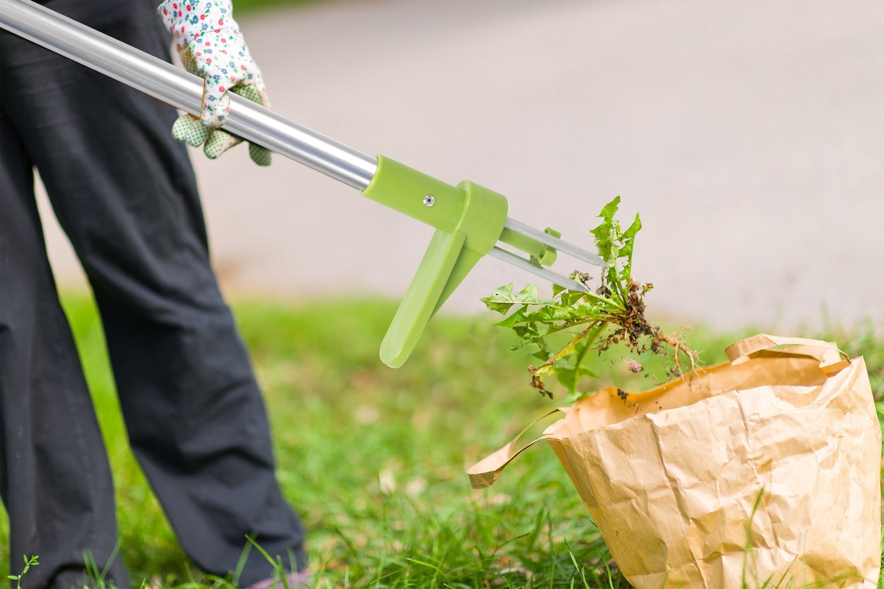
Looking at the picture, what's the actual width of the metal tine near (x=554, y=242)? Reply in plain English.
9 millimetres wide.
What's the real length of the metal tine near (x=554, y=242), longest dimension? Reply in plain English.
Maybe 93 millimetres.
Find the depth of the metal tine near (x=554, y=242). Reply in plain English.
919 millimetres.
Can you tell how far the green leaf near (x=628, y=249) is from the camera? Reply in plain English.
938 millimetres, roughly.
